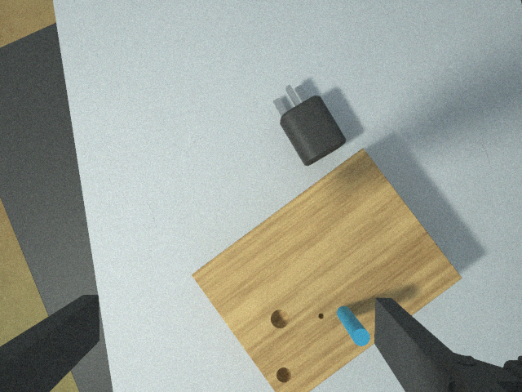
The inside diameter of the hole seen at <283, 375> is 0.011 m.
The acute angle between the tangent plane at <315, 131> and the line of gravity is 90 degrees.
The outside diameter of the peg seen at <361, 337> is 0.010 m.
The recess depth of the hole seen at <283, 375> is 0.012 m.
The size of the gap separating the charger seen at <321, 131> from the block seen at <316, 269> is 0.012 m.
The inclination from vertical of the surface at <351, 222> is 90 degrees.
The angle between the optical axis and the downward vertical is 3 degrees.
